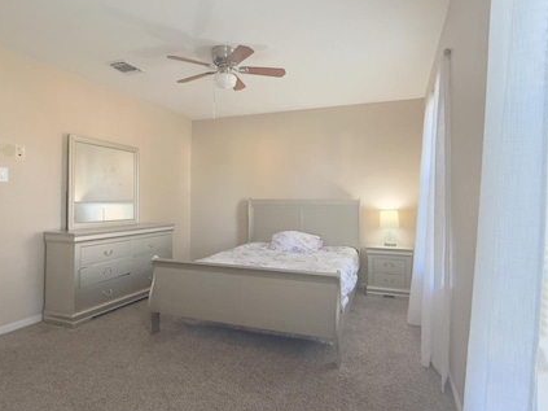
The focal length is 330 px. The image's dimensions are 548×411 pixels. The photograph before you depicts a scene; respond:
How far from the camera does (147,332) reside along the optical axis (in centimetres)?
300

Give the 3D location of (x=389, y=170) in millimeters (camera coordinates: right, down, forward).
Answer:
(1544, -483, 4512)

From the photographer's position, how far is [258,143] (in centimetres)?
513

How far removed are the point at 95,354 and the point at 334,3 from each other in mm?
3114

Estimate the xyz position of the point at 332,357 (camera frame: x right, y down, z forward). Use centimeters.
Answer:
(45, 116, 262)

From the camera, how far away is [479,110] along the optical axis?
5.03 ft

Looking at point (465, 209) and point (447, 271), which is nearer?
point (465, 209)

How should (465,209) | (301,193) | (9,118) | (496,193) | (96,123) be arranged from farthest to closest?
(301,193) > (96,123) > (9,118) > (465,209) > (496,193)

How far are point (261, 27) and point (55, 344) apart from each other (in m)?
3.07

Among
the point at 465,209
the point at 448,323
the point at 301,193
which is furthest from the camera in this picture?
the point at 301,193

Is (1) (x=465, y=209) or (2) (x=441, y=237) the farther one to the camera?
(2) (x=441, y=237)

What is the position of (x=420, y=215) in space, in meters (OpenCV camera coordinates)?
(1.41, 0.09, 3.28)

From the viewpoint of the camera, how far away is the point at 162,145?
4837mm

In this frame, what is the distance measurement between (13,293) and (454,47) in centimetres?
408

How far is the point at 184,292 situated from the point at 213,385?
2.95ft

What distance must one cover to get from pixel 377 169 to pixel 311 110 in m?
1.27

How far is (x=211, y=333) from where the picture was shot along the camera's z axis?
3007mm

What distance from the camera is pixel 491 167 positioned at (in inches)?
37.6

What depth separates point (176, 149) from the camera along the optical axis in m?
5.16

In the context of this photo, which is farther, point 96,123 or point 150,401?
point 96,123

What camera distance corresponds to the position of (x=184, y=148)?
535 centimetres

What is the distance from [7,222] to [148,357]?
1831mm

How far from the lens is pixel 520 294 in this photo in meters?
0.85
